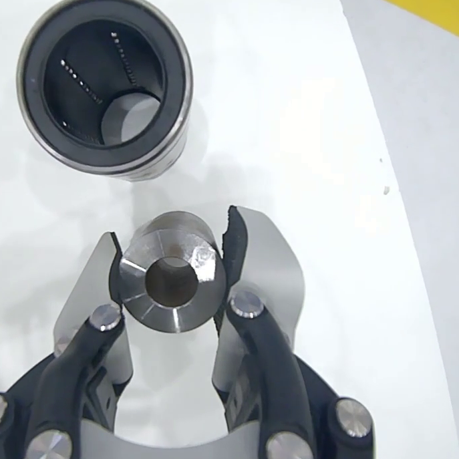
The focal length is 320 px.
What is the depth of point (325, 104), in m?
0.152
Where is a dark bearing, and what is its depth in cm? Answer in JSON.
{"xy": [103, 73], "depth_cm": 12.3}
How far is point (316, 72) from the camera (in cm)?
15.0
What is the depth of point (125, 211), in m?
0.163
